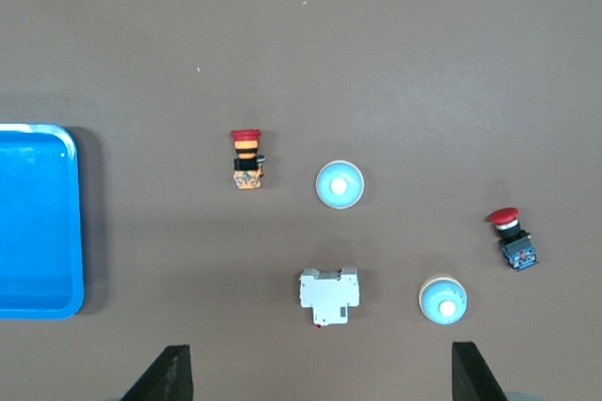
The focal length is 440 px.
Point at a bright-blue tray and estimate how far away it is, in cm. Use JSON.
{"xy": [31, 204], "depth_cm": 60.9}
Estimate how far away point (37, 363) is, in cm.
63.6
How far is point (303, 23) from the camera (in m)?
0.580
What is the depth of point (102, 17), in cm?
58.6
